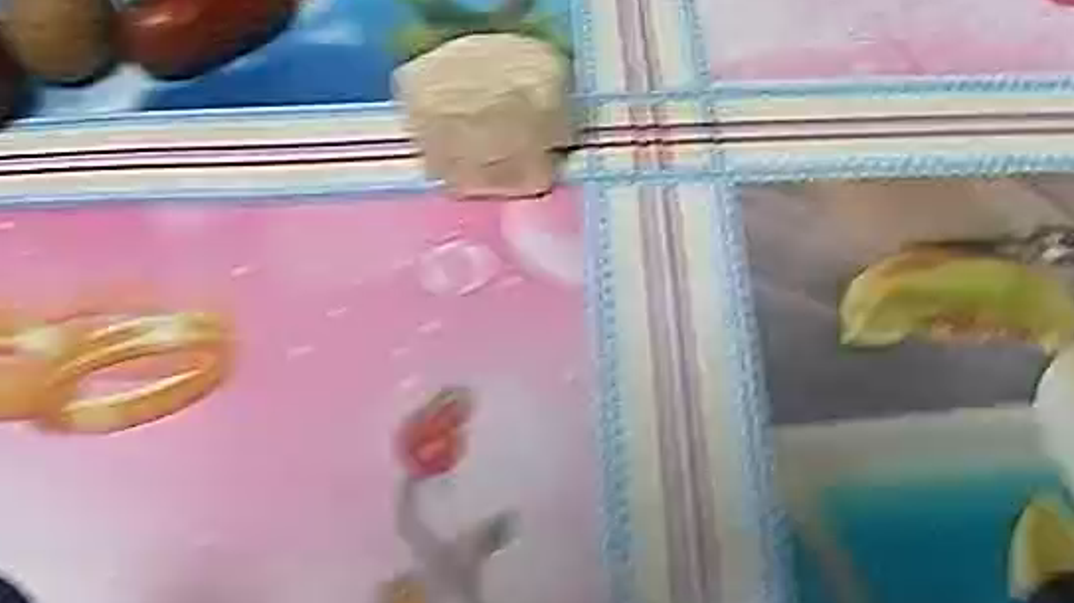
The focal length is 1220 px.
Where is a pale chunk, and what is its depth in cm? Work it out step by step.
Pixel: (481, 111)
Edges: (404, 121), (574, 111)
Span in the image = sqrt((574 - 404)^2 + (121 - 111)^2) = 170 px
Real span ≈ 2.6 cm
Distance = focal length * real span / span in the image = 1220 * 2.6 / 170 = 18.7 cm
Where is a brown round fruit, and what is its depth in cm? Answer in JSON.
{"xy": [60, 16], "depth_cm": 20.1}
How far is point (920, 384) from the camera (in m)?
0.161
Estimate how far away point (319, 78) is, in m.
0.209
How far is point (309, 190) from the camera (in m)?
0.191
